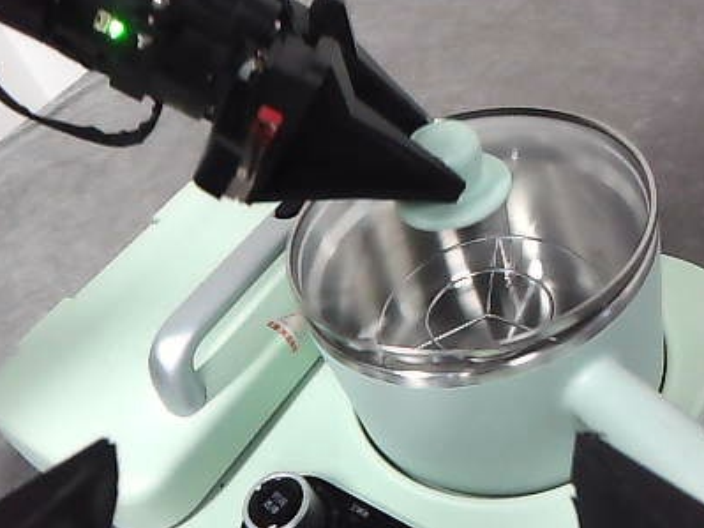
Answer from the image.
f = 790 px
- Let me know the depth of the spot at pixel (588, 62).
[1] 1.066m
[2] 0.670m
- 2
- Estimate how far from the lens the spot at pixel (187, 105) is.
[1] 0.285m
[2] 0.431m
- 1
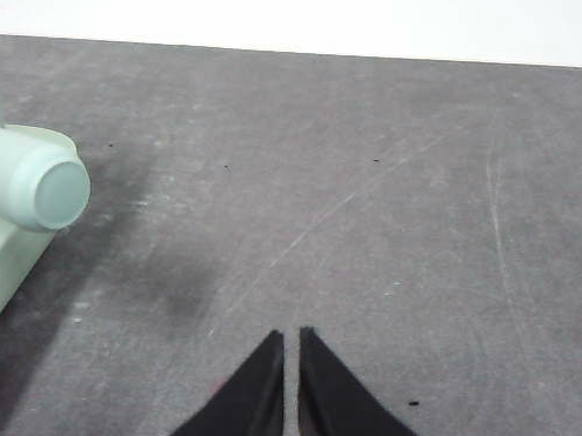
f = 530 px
- Let me know the depth of the spot at pixel (495, 387).
[1] 0.261m
[2] 0.558m
[3] 0.057m
[4] 0.122m
- 1
- Estimate how far from the lens the spot at pixel (75, 115) is.
[1] 0.499m
[2] 0.247m
[3] 0.122m
- 1
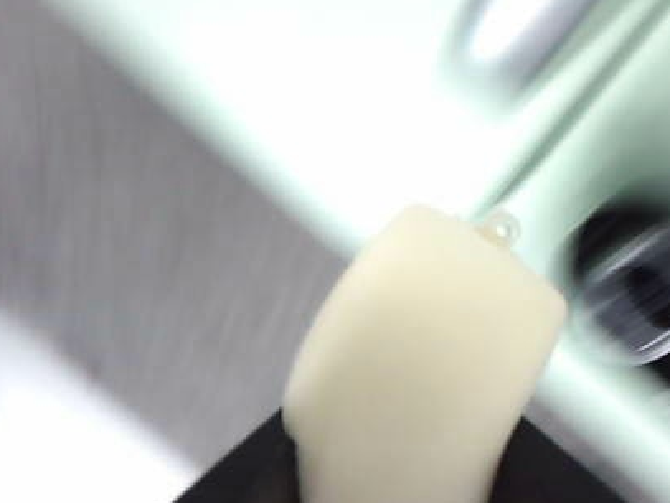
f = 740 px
- Let me know the depth of the spot at pixel (462, 325).
[1] 0.106m
[2] 0.186m
- 1
- Estimate how far from the lens the spot at pixel (230, 276) is.
[1] 0.568m
[2] 1.033m
[3] 0.313m
[4] 0.172m
- 3
